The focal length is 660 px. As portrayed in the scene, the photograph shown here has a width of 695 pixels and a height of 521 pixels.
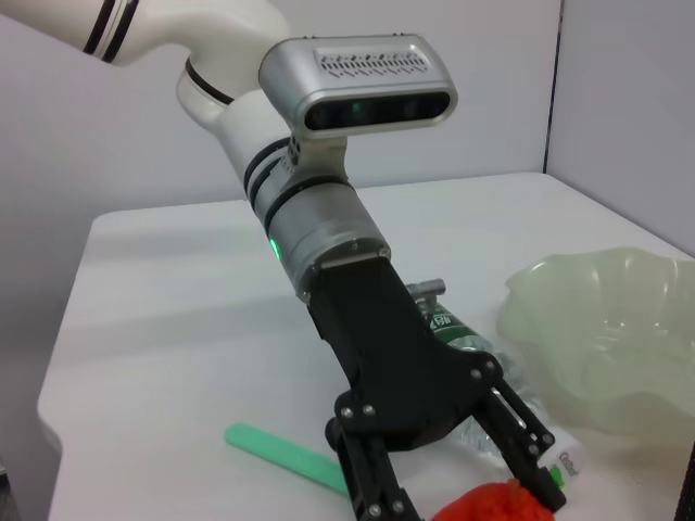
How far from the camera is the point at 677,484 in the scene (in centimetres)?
38.0

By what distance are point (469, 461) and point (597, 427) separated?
3.59 inches

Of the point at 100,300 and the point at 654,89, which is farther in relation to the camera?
the point at 654,89

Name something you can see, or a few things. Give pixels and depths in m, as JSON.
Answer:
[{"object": "bottle", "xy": [469, 338], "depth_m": 0.418}]

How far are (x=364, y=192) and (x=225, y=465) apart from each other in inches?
20.07

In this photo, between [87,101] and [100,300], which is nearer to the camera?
[100,300]

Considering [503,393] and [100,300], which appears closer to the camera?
[503,393]

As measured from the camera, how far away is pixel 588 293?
1.698 ft

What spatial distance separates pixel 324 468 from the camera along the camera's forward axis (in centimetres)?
38.4

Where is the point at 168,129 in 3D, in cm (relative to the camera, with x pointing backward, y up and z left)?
(-79.2, 15.9, 22.2)

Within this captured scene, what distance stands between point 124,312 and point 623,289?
0.417m

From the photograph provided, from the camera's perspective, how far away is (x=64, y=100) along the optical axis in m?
0.751

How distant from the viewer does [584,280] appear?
51.9 centimetres

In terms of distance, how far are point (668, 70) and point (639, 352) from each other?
0.323 meters

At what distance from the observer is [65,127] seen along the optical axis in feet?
2.506

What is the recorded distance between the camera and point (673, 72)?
65.4 cm

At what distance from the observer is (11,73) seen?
2.377 ft

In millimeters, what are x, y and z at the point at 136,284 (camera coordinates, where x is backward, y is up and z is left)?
(-623, -22, 206)
